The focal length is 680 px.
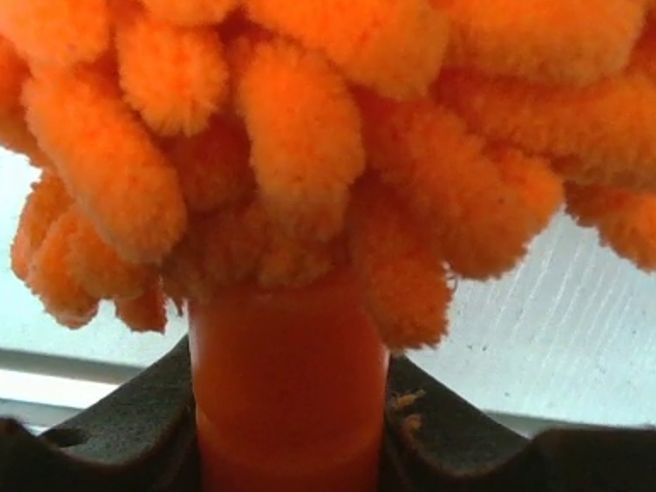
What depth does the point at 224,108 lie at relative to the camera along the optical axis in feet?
0.201

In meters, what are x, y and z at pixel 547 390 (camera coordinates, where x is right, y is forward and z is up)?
(0.061, 0.191, -0.041)

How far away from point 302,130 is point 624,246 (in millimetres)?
37

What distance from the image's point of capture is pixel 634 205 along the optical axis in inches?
2.73

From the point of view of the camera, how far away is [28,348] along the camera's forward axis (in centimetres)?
17.0

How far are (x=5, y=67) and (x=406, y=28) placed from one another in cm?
3.7

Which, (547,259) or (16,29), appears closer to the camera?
(16,29)

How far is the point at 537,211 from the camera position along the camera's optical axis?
0.205ft

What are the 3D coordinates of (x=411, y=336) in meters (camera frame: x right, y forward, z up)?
(0.008, 0.065, -0.009)

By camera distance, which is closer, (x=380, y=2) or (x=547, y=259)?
(x=380, y=2)

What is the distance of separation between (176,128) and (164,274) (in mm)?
18

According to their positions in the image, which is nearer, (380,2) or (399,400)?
(380,2)

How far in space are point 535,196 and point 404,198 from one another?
1.2 centimetres

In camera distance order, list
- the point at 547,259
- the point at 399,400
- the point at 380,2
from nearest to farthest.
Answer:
1. the point at 380,2
2. the point at 399,400
3. the point at 547,259

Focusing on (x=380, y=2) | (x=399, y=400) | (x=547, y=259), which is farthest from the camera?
(x=547, y=259)

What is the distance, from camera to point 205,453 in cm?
8.3

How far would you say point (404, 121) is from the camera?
6.1 cm

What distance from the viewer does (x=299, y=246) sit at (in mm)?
67

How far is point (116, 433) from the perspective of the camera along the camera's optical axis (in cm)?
7.6

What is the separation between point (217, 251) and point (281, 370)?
17mm

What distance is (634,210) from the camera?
70mm

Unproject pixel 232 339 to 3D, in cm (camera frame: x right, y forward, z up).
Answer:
(-1.1, 7.5, -1.0)

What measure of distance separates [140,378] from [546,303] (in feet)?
0.385
